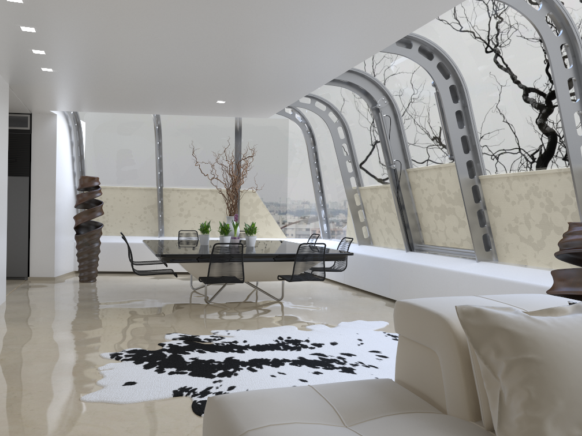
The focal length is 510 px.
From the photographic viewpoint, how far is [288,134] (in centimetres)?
1018

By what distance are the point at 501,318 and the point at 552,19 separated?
368cm

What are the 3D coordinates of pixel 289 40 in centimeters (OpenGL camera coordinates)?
(-1, 169, -489)

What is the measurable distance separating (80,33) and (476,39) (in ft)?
12.8

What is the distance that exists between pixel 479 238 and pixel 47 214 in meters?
7.09

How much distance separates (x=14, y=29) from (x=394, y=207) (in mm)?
5486

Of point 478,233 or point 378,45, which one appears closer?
point 378,45

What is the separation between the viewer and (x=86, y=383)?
3.67 meters

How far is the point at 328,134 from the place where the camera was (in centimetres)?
956

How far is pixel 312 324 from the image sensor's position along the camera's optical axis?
19.0ft

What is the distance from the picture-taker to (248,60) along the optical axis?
18.2 feet

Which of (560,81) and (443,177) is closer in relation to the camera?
(560,81)

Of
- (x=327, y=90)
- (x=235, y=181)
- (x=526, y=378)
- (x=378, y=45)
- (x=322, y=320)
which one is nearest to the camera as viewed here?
(x=526, y=378)

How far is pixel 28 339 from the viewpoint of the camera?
4847 mm

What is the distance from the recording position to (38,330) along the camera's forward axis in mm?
5222

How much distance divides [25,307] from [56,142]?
3.55 metres

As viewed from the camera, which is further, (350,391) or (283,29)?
(283,29)

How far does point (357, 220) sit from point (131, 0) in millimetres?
5724

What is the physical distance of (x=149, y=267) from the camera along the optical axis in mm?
10045

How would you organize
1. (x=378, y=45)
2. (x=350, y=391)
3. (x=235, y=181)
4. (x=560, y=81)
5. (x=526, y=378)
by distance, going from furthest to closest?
(x=235, y=181), (x=378, y=45), (x=560, y=81), (x=350, y=391), (x=526, y=378)

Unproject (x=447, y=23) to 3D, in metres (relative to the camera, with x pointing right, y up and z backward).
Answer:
(1.59, 1.99, -5.23)

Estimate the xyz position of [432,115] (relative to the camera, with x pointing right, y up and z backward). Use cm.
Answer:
(181, 131, -655)

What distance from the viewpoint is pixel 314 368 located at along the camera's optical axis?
4107 mm
